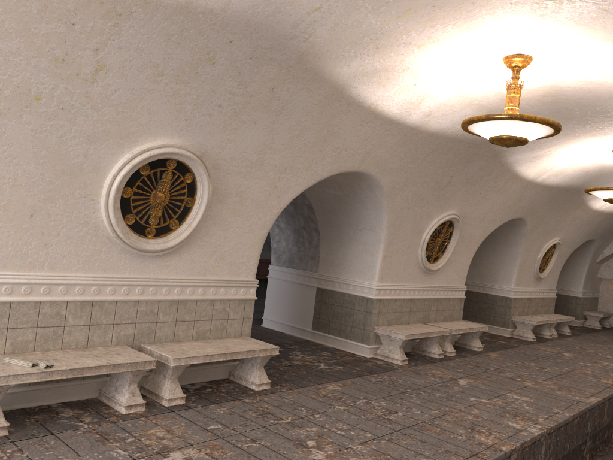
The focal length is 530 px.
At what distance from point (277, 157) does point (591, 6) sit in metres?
3.49

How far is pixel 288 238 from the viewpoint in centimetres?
1023

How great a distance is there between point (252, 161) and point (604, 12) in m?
3.66

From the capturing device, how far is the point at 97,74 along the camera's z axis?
4.46 meters

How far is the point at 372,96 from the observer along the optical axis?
621 centimetres

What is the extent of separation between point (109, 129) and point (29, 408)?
8.66ft

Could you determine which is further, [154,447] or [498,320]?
[498,320]

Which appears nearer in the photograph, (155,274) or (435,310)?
(155,274)

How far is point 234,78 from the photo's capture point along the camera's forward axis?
516cm

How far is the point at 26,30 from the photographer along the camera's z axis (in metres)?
3.93

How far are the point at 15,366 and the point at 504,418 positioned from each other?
5215mm

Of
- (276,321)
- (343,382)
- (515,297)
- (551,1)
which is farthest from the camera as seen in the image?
(515,297)

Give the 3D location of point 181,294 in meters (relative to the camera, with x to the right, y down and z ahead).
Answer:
(-1.42, 0.73, 5.99)

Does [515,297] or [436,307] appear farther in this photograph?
[515,297]

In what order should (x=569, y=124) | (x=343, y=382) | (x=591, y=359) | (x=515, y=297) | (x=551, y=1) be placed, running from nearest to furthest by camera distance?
(x=551, y=1) → (x=343, y=382) → (x=569, y=124) → (x=591, y=359) → (x=515, y=297)

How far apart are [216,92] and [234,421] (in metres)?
3.20

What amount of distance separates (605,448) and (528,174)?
4.90 metres

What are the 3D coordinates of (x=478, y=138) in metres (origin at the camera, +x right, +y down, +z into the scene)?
(2.59, -1.39, 8.02)

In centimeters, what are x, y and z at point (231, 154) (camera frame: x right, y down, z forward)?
(-82, -84, 587)

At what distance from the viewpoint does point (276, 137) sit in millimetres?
6079

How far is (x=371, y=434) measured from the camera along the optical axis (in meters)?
5.20

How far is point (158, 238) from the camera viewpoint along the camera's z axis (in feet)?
18.6

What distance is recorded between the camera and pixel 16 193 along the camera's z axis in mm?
4568
